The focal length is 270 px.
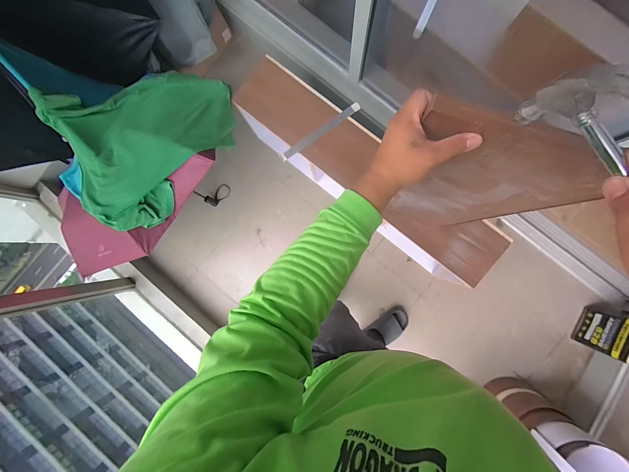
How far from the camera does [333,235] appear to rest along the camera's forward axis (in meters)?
0.337

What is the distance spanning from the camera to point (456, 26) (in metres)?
1.003

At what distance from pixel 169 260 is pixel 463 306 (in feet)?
4.434

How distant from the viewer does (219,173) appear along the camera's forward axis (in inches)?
49.64

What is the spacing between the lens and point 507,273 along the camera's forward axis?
117.6 cm

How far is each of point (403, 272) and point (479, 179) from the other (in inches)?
33.57

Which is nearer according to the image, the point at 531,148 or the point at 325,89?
the point at 531,148

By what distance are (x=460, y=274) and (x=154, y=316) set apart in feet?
4.009

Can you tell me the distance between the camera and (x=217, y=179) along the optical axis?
126.6 cm

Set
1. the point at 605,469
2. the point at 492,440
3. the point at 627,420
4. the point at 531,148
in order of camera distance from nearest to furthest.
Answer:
1. the point at 492,440
2. the point at 531,148
3. the point at 605,469
4. the point at 627,420

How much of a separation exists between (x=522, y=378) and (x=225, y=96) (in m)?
1.658

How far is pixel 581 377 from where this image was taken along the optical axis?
3.795 feet

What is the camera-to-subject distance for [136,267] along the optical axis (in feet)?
3.905

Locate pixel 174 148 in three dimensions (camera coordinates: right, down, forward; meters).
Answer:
(-0.405, -0.253, 0.787)

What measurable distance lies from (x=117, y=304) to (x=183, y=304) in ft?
0.825

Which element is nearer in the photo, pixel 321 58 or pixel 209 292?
pixel 321 58

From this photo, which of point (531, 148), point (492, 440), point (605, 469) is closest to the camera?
point (492, 440)

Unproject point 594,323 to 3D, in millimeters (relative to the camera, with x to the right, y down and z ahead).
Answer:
(1130, 351, 1092)

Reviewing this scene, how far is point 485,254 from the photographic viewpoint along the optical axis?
0.897 m

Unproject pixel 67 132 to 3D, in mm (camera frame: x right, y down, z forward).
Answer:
(-708, -298, 777)

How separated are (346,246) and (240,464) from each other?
9.01 inches

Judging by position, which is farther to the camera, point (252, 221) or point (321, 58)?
point (252, 221)

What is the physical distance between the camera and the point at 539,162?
341 millimetres
